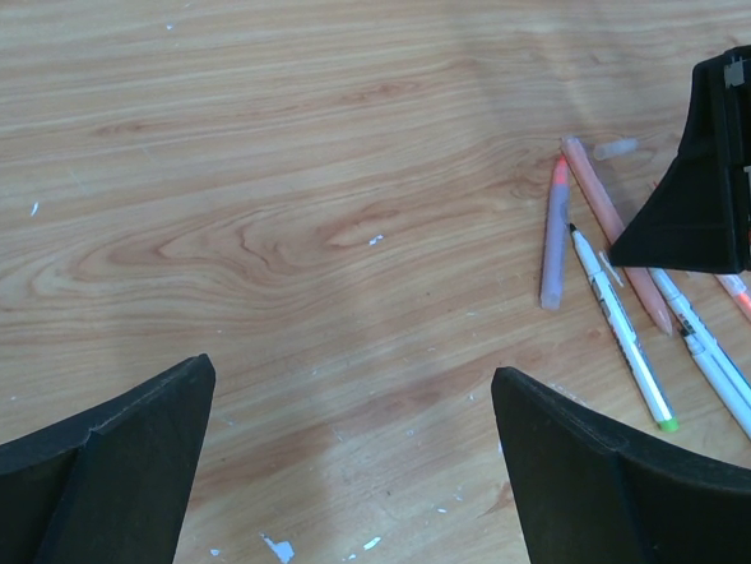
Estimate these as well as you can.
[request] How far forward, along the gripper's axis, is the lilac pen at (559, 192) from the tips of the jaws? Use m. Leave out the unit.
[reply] 0.17
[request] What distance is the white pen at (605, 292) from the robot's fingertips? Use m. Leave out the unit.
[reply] 0.21
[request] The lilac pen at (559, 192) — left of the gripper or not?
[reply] no
